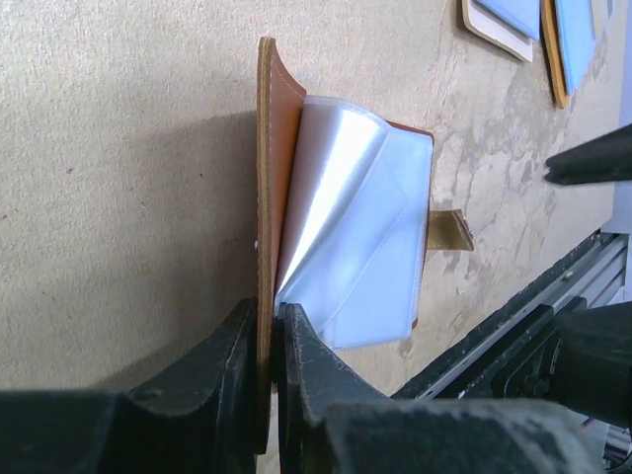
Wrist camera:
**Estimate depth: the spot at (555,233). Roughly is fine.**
It's 40 centimeters away.

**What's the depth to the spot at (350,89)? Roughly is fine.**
Somewhere near 18 centimeters.

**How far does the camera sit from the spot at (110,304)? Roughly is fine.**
About 12 centimeters.

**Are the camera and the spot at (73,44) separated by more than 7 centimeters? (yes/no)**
Yes

